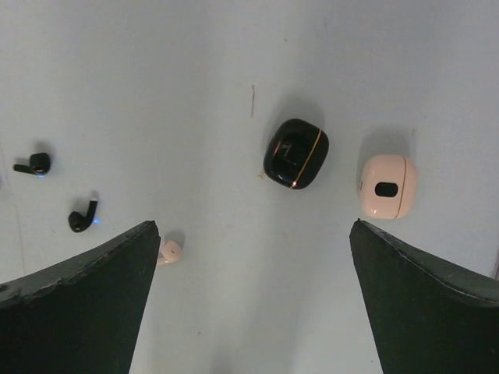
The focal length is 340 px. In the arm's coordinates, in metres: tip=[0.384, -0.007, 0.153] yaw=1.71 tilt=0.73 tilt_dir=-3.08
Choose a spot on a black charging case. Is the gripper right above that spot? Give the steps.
Black charging case: at (295, 153)
Where the gripper would land: (243, 183)
Offset right in the image ≈ 0.039 m
Offset up in the image ≈ 0.027 m
Image right, in the arm's axes = (cos(yaw), sin(yaw)) = (cos(1.71), sin(1.71)) = (-0.139, 0.990)
Image up, in the arm's axes = (-sin(yaw), cos(yaw)) = (-0.990, -0.139)
Move = offset right × image right + offset up × image up = 0.039 × (-0.139, 0.990) + 0.027 × (-0.990, -0.139) = (-0.032, 0.035) m
Goal = tip + move = (0.384, -0.007) + (-0.032, 0.035) = (0.352, 0.028) m
Distance to move = √((-0.032)² + 0.035²) = 0.047 m
Lined up (within 0.02 m)? 0.047 ≥ 0.02, so no
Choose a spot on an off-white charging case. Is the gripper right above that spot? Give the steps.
Off-white charging case: at (387, 186)
Where the gripper would land: (243, 183)
Offset right in the image ≈ 0.115 m
Offset up in the image ≈ 0.000 m
Image right, in the arm's axes = (cos(yaw), sin(yaw)) = (cos(1.71), sin(1.71)) = (-0.139, 0.990)
Image up, in the arm's axes = (-sin(yaw), cos(yaw)) = (-0.990, -0.139)
Move = offset right × image right + offset up × image up = 0.115 × (-0.139, 0.990) + 0.000 × (-0.990, -0.139) = (-0.016, 0.114) m
Goal = tip + move = (0.384, -0.007) + (-0.016, 0.114) = (0.368, 0.107) m
Distance to move = √((-0.016)² + 0.114²) = 0.115 m
Lined up (within 0.02 m)? 0.115 ≥ 0.02, so no
